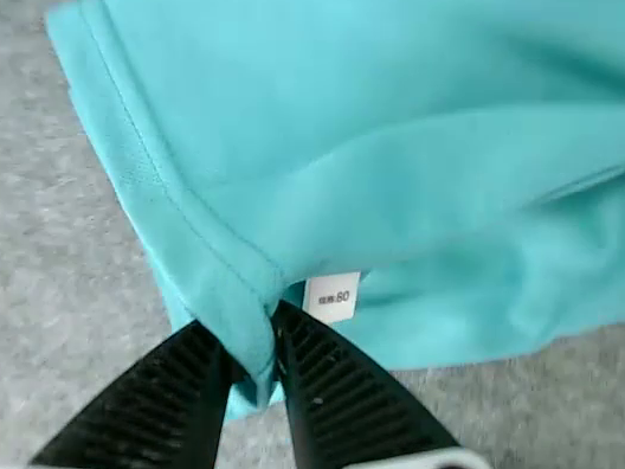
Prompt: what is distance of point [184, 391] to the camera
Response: 3.8 inches.

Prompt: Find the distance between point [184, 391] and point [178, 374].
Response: 0.2 inches.

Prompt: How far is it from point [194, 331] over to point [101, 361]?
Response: 4.6 inches.

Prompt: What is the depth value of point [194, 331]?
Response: 4.6 inches.

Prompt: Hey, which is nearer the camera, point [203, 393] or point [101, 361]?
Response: Point [203, 393].

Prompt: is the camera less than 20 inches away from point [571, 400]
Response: Yes.

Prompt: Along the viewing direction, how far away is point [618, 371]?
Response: 8.3 inches.

